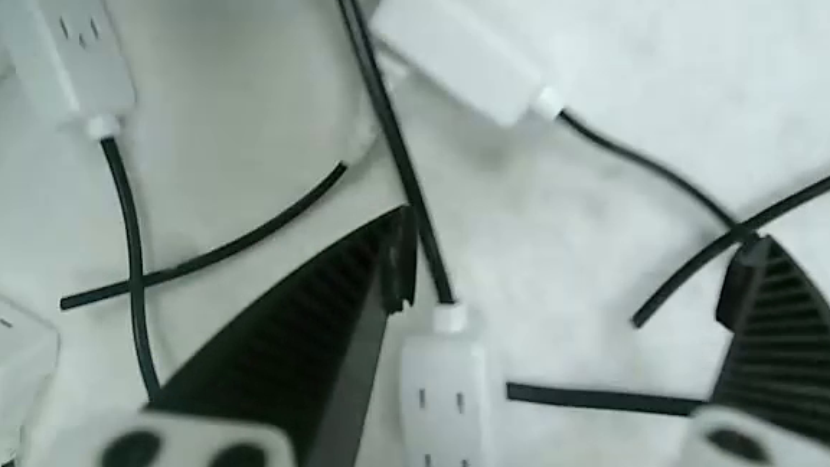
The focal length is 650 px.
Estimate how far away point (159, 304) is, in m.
0.26
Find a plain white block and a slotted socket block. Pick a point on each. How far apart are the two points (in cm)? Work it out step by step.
Plain white block: at (456, 62), depth ≈ 19.5 cm
Slotted socket block: at (445, 410), depth ≈ 21.3 cm
Difference across the image ≈ 11.1 cm
Depth difference = 21.3 − 19.5 = 1.8 cm
Straight-line distance = √(difference across the image² + depth difference²) = √(11.1² + 1.8²) = 11.2 cm
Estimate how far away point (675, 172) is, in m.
0.19
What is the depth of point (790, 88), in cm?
17.7
